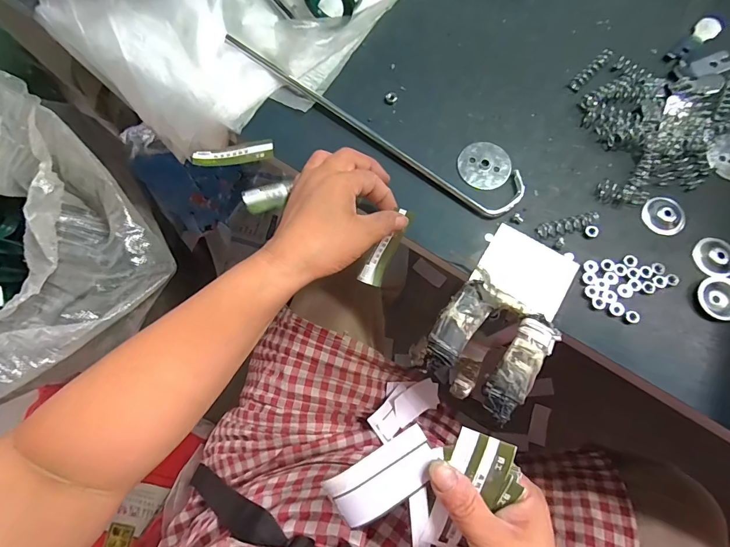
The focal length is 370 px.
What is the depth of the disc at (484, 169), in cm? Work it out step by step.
Opposite edges: (456, 165), (512, 165)
True size ≈ 5.0 cm
Size in the image = 512 - 456 = 56 px
Distance = focal length * true size / size in the image = 370 * 5.0 / 56 = 33.0 cm
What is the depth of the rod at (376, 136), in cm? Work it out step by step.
Opposite edges: (225, 41), (524, 183)
True size ≈ 31.5 cm
Size in the image = sqrt((524 - 225)^2 + (183 - 41)^2) = 331 px
Distance = focal length * true size / size in the image = 370 * 31.5 / 331 = 35.2 cm
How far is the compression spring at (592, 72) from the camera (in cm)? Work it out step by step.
Opposite edges: (569, 89), (612, 51)
True size ≈ 5.5 cm
Size in the image = sqrt((612 - 569)^2 + (89 - 51)^2) = 57 px
Distance = focal length * true size / size in the image = 370 * 5.5 / 57 = 35.7 cm
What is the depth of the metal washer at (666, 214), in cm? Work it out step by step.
Opposite edges: (640, 216), (685, 216)
True size ≈ 3.8 cm
Size in the image = 685 - 640 = 45 px
Distance = focal length * true size / size in the image = 370 * 3.8 / 45 = 31.2 cm
